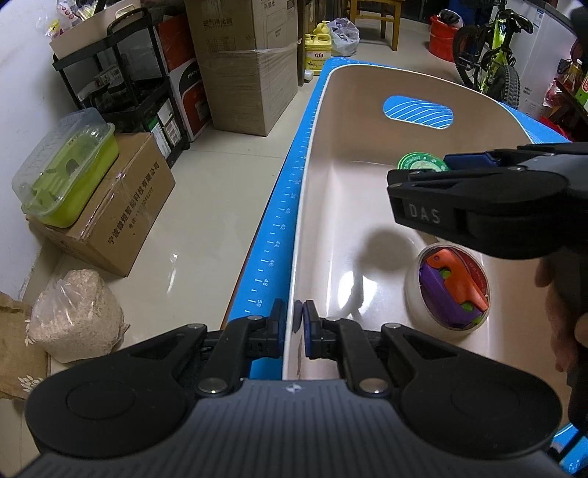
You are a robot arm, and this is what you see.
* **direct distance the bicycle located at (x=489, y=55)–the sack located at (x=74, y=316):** 156.1 cm
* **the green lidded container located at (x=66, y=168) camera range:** 50.7 cm
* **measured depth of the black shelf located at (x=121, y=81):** 63.7 cm
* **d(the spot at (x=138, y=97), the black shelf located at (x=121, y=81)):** 9.2 cm
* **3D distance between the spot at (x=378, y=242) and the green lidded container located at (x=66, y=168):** 74.4 cm
